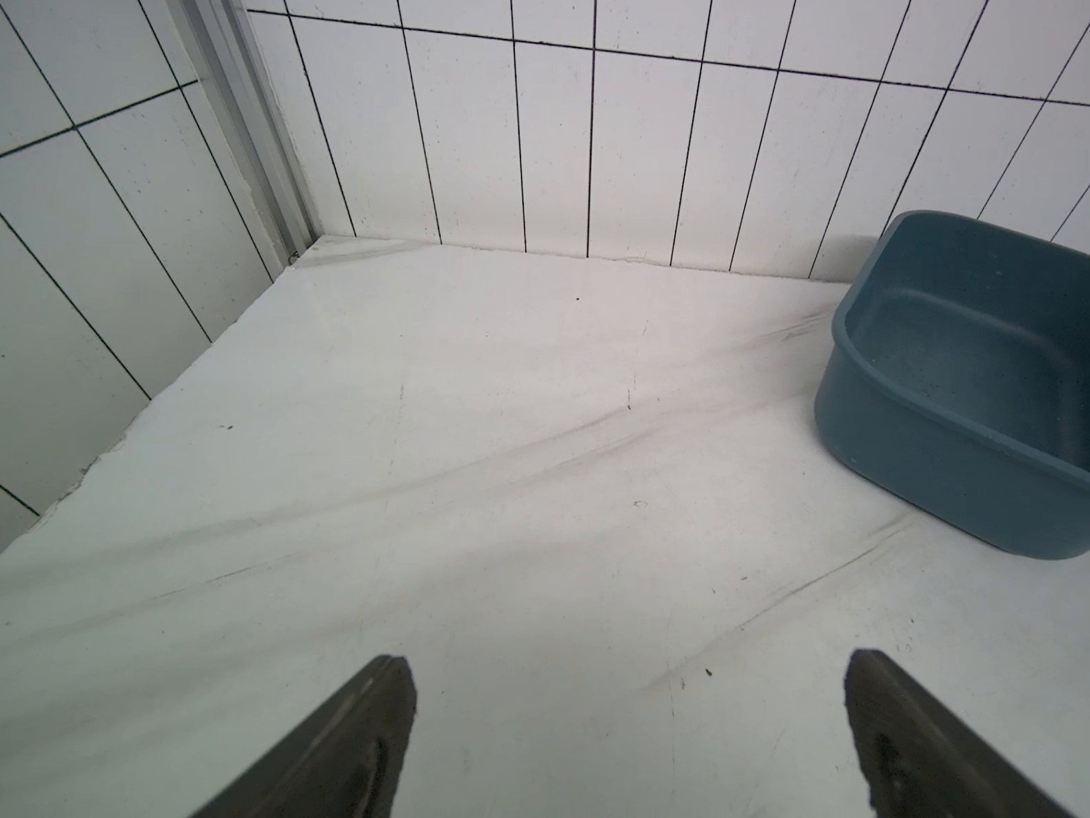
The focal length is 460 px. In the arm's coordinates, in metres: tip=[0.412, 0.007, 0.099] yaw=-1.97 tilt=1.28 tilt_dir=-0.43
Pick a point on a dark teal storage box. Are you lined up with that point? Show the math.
Dark teal storage box: pixel (1006, 399)
Spot straight below the gripper: (584, 766)
Gap right in the picture ≈ 0.275 m
Gap up in the picture ≈ 0.191 m
Picture right, in the arm's axes = (cos(yaw), sin(yaw)) = (cos(-1.97), sin(-1.97)) = (-0.389, -0.921)
Picture up, in the arm's axes = (-sin(yaw), cos(yaw)) = (0.921, -0.389)
Move = gap right × picture right + gap up × picture up = 0.275 × (-0.389, -0.921) + 0.191 × (0.921, -0.389) = (0.069, -0.328) m
Target = tip + move = (0.412, 0.007) + (0.069, -0.328) = (0.481, -0.321) m
Length of the move = √(0.069² + (-0.328)²) = 0.335 m
Lined up (within 0.02 m)? 0.335 ≥ 0.02, so no
